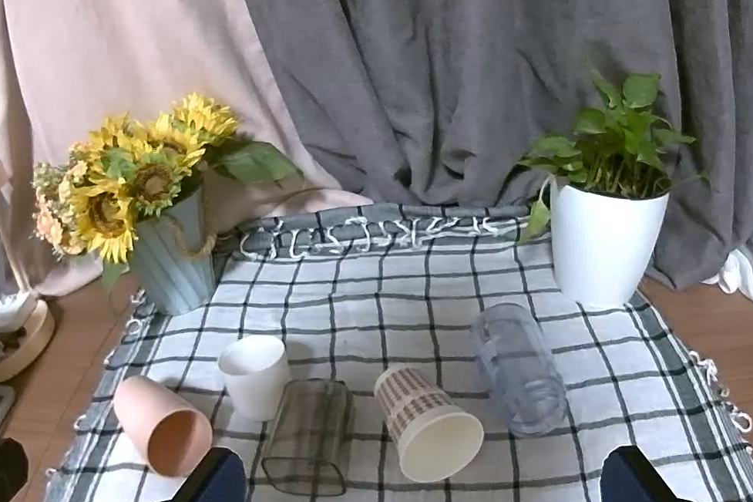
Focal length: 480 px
### Viewed upside down, would the white cup at pixel (254, 362) look higher in the photo than the patterned paper cup at pixel (438, 438)?
No.

### Along the image's horizontal, which way should someone push the pink cup at pixel (182, 431) to move it toward the patterned paper cup at pixel (438, 438), right or left?
Right.

### To make the pink cup at pixel (182, 431)'s bounding box enclose the patterned paper cup at pixel (438, 438) as well, do you extend it on the right or left side?
Right.

